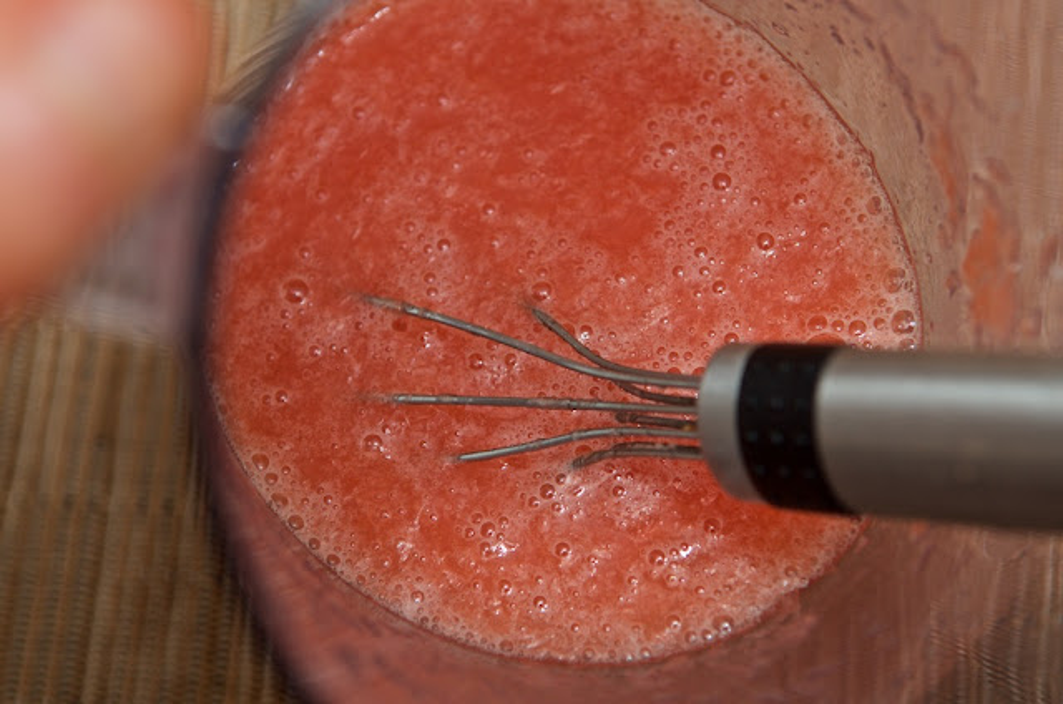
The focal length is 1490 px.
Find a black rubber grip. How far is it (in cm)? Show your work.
Location: (784, 427)
Edge pixels: (774, 346), (794, 507)
Apparent span = √((794 − 774)² + (507 − 346)²) = 162 px
Actual span ≈ 2.3 cm
Distance = focal length × actual span / apparent span = 1490 × 2.3 / 162 = 21.2 cm
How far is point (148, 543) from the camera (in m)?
0.26
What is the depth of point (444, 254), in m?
0.29
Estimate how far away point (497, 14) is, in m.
0.30
